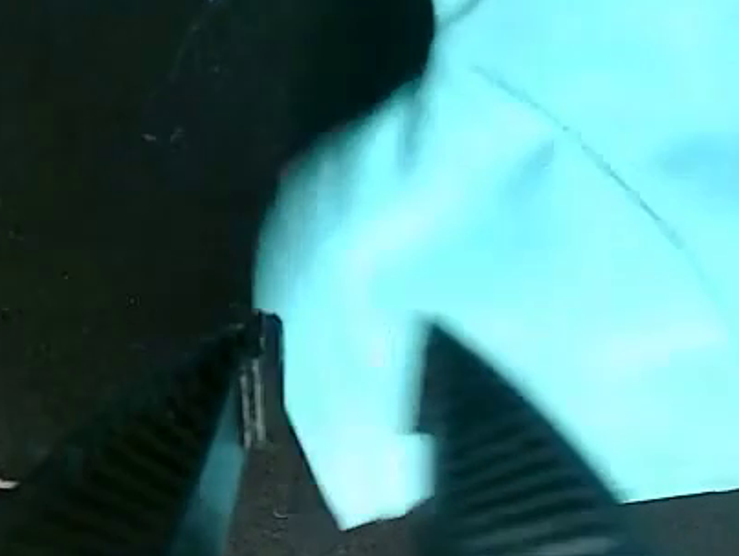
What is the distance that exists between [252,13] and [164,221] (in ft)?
0.173

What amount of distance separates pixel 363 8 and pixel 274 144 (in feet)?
0.113

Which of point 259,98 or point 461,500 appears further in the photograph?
point 259,98

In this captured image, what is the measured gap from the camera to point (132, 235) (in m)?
0.187

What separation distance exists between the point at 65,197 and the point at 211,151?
0.118 feet

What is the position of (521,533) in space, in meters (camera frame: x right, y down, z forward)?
(0.015, 0.026, 0.090)

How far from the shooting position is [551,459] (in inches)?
3.95

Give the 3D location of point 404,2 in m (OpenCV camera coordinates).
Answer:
(0.007, -0.053, 0.157)

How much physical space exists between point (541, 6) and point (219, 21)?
62 mm

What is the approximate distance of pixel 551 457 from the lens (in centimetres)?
10.1

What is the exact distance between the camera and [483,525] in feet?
0.297

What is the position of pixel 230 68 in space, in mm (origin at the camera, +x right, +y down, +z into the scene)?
(-28, -42, 164)

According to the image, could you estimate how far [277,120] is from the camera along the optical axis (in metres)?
0.171

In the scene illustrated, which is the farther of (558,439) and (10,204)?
(10,204)

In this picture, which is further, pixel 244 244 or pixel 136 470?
pixel 244 244

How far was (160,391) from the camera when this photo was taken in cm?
11.0

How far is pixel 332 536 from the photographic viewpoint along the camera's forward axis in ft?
0.795

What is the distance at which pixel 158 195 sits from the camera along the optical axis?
0.593ft

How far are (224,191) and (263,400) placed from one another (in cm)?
6.9

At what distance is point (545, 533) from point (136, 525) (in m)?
0.042

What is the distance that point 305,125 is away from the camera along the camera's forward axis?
17.2cm
